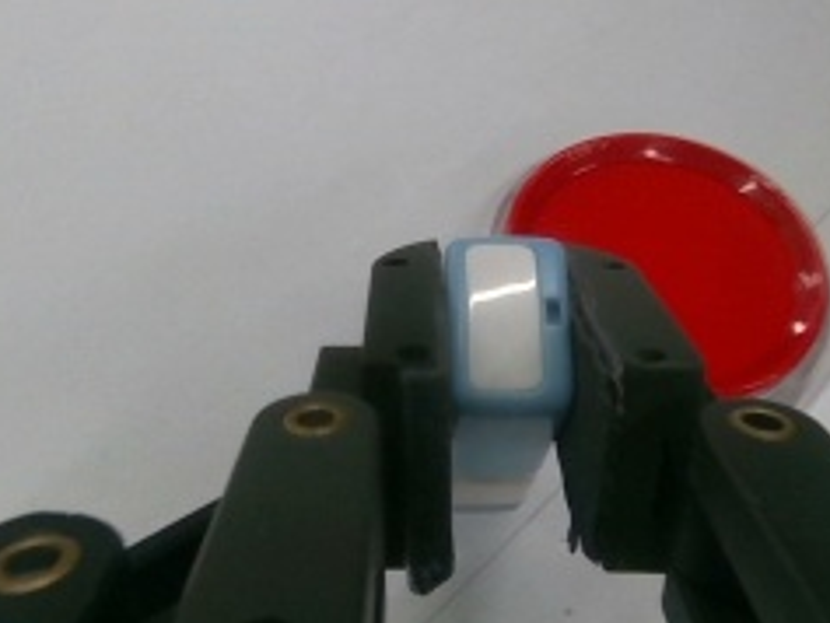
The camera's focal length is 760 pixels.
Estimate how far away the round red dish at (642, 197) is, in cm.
17.5
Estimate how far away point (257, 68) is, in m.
0.215
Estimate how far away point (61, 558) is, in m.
0.062
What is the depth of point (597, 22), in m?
0.233
